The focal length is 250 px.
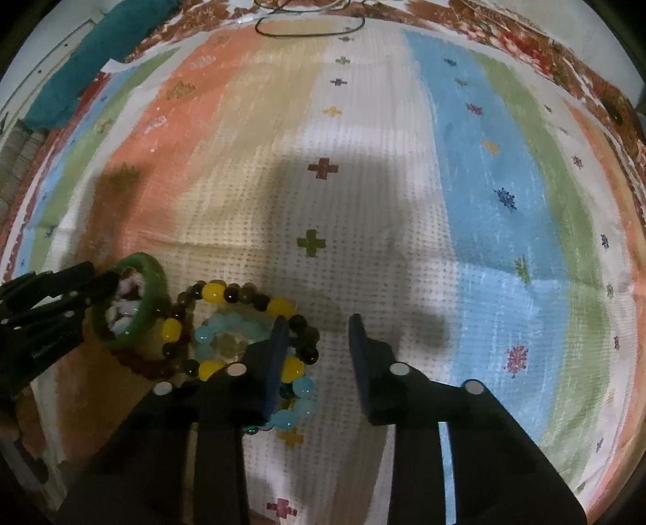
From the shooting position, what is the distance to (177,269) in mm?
142

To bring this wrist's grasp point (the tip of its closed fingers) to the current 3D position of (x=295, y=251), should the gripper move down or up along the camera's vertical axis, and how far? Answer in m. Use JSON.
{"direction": "up", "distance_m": 0.044}

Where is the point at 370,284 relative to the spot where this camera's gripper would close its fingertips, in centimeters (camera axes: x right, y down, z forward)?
(2.4, -2.6, 0.2)

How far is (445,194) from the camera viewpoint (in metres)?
0.147

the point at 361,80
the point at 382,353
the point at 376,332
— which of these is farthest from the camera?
the point at 361,80

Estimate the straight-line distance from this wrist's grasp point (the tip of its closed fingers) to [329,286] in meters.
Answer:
0.025

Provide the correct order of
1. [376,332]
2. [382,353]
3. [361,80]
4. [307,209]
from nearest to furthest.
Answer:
[382,353]
[376,332]
[307,209]
[361,80]

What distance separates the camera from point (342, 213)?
0.145 metres

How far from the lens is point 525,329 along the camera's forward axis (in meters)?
0.117

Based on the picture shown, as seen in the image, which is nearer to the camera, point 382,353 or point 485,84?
point 382,353

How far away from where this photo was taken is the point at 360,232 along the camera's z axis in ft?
0.461

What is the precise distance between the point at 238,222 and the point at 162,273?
0.063 meters

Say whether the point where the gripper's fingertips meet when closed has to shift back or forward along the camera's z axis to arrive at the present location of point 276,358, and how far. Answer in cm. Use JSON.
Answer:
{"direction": "back", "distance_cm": 4.6}

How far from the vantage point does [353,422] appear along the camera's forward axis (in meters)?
0.112

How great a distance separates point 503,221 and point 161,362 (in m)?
0.247

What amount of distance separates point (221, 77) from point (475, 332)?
0.332 metres

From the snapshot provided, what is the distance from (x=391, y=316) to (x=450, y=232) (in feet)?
0.212

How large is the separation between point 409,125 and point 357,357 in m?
0.175

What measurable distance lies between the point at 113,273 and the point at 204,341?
92mm

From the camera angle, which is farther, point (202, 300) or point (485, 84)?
point (485, 84)

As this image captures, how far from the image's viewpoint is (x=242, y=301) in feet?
0.433

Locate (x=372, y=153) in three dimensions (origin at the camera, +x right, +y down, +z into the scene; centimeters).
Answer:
(3.5, -7.7, 15.9)

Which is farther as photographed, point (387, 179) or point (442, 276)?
point (387, 179)

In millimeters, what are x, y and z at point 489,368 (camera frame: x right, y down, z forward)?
(99, 61, 113)

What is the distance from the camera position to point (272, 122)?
0.572 ft

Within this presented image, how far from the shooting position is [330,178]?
6.06 inches

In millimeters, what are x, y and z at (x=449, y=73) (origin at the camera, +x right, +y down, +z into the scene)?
(151, -226, 200)
